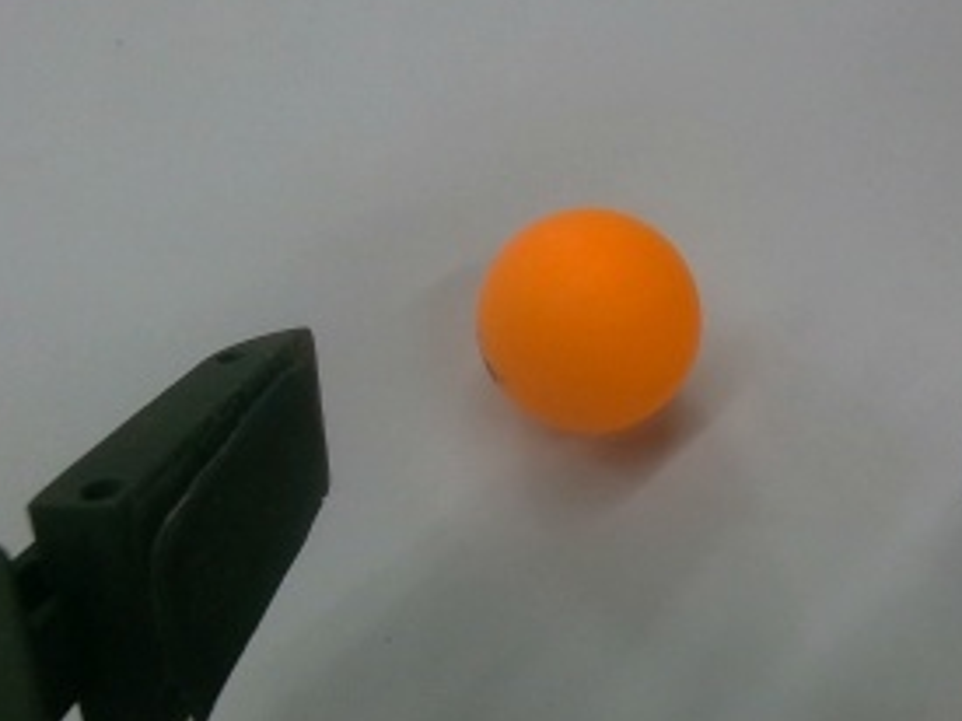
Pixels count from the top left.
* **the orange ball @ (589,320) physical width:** 3.9 centimeters
